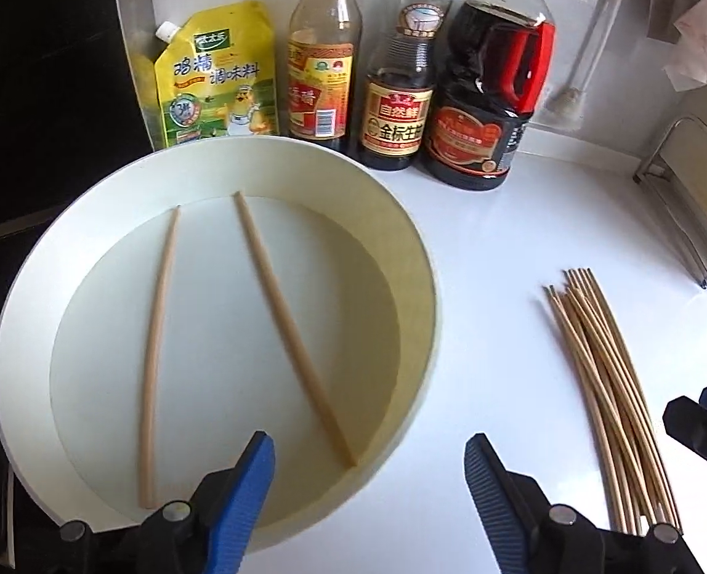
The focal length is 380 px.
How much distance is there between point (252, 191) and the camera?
312 mm

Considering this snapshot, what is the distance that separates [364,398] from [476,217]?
0.229 m

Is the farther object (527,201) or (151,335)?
(527,201)

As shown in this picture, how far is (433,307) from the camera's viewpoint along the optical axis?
197 mm

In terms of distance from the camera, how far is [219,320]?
24.5 centimetres

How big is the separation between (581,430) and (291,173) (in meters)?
0.304

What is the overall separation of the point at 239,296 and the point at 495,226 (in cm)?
25.1

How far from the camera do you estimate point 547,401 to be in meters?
0.250

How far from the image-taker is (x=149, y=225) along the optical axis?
0.292 meters

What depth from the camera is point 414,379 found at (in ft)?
0.611

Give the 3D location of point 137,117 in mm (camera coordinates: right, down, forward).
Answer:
(-203, -168, 291)

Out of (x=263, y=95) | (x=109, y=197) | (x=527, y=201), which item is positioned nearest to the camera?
(x=109, y=197)

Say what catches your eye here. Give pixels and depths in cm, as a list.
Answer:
- yellow seasoning pouch [214,88]: 33.7 cm

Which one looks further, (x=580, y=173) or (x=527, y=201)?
(x=580, y=173)

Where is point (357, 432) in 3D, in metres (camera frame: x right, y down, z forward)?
(0.002, 0.083, 0.207)

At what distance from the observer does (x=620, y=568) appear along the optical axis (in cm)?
4.9

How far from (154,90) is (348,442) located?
0.375m

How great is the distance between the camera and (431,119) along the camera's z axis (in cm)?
35.7
